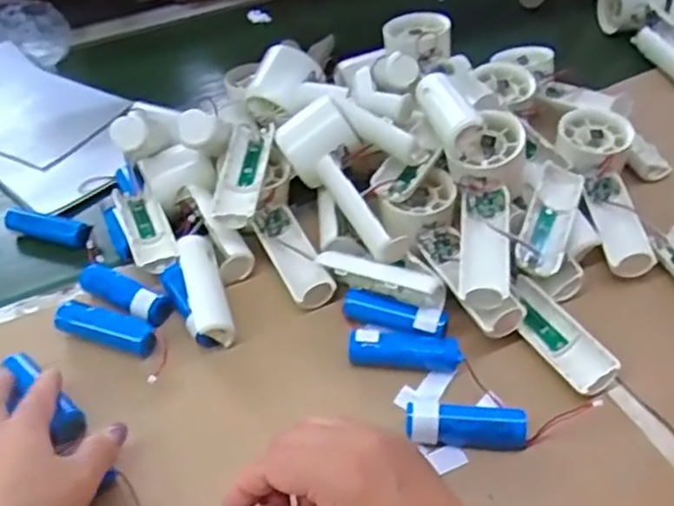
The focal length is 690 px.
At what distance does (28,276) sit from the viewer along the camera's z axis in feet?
1.89

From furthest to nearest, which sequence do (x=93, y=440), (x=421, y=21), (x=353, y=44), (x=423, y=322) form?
(x=353, y=44)
(x=421, y=21)
(x=423, y=322)
(x=93, y=440)

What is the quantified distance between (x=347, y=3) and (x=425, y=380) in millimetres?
636

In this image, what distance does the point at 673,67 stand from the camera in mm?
679

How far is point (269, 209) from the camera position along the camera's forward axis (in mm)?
551

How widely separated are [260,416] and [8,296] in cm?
25.6

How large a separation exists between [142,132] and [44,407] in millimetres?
220

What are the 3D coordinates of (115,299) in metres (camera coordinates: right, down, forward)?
(-0.163, 0.034, 0.510)

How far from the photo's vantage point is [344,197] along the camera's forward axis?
0.51 metres

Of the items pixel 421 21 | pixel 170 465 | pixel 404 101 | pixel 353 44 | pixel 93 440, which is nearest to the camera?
pixel 93 440

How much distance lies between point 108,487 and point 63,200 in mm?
301

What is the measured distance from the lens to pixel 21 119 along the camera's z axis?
759mm

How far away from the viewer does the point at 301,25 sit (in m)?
0.90

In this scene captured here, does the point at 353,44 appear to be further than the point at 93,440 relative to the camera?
Yes

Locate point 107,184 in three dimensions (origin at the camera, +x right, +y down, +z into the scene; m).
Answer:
(-0.209, -0.062, 0.629)

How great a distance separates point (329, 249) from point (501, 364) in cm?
15.0

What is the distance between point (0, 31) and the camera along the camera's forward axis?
2.675 ft

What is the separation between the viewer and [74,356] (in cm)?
48.6

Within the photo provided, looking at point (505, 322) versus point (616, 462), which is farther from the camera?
point (505, 322)

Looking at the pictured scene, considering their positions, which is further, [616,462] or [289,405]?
[289,405]

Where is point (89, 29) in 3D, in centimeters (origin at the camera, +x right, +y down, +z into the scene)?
(-30.8, -27.8, 85.9)

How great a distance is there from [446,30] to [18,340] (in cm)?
42.4

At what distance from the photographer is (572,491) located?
40.1cm
